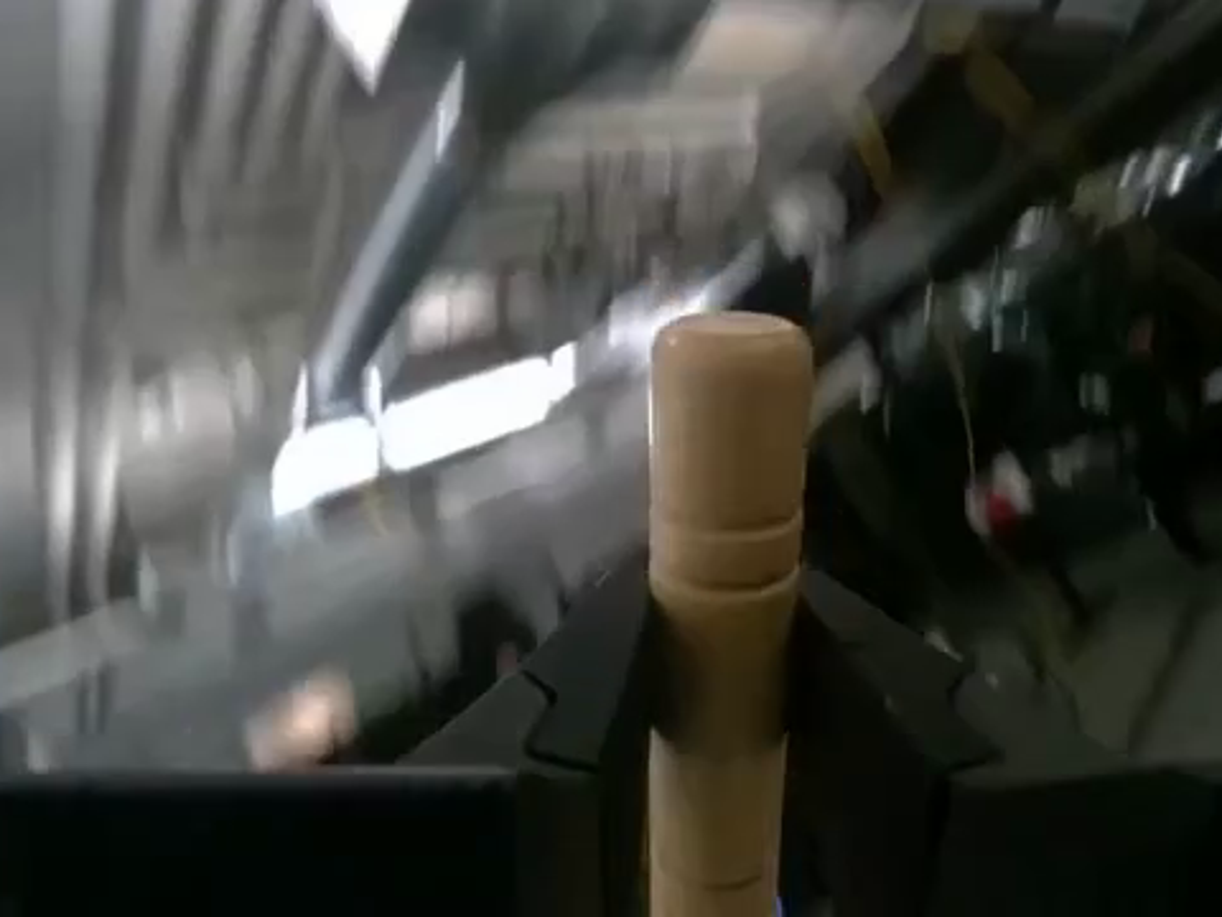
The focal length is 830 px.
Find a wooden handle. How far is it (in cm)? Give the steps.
Location: (731, 380)
Edges: (659, 613), (789, 617)
Span in the image = sqrt((789 - 659)^2 + (617 - 613)^2) = 130 px
Actual span: about 1.3 cm
Depth = focal length * actual span / span in the image = 830 * 1.3 / 130 = 8.3 cm
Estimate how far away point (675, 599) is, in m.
0.09
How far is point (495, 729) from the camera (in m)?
0.06
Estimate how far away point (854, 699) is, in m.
0.07
